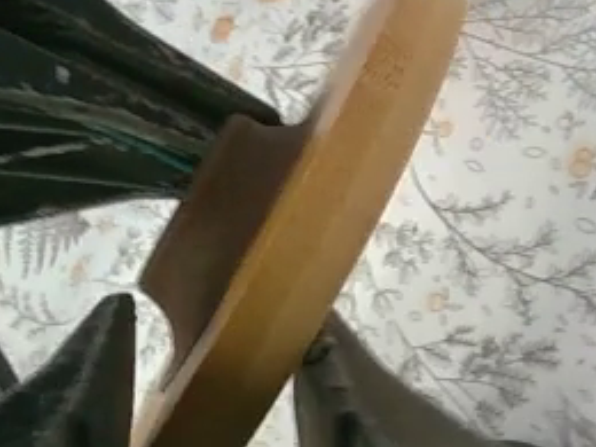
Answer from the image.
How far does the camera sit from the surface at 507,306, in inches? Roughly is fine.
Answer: Approx. 17 inches
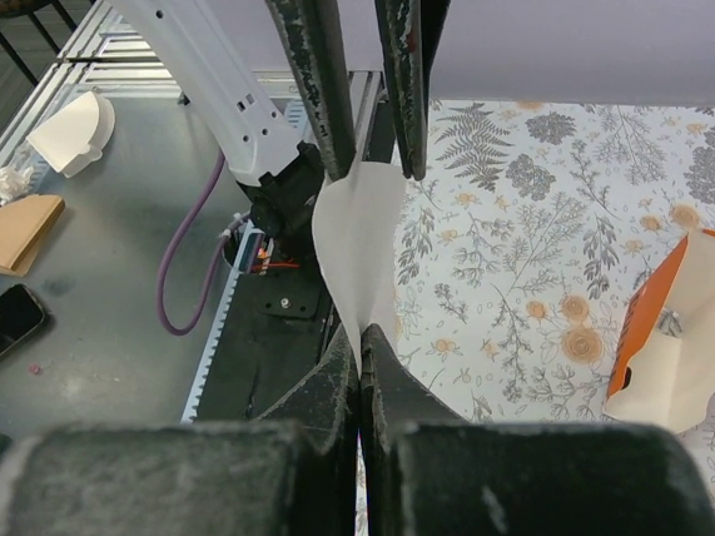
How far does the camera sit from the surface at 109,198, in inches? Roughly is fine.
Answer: Approx. 27 inches
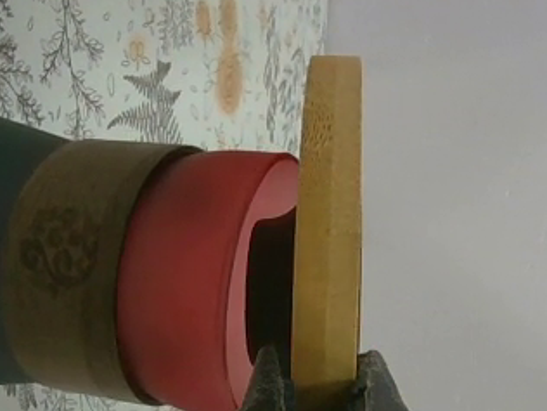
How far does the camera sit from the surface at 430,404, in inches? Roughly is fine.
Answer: Approx. 28 inches
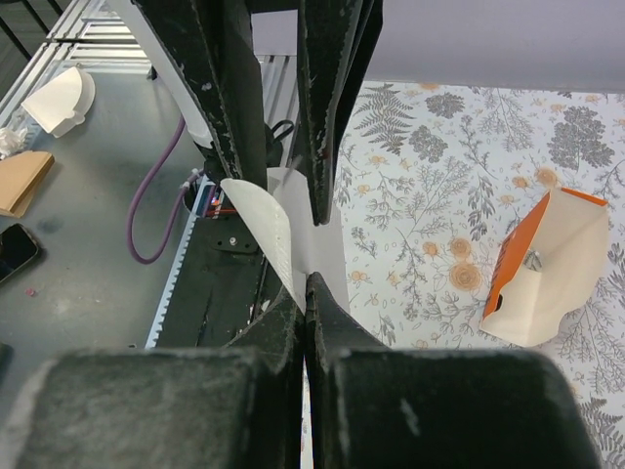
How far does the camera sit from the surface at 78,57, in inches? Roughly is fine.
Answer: Approx. 30 inches
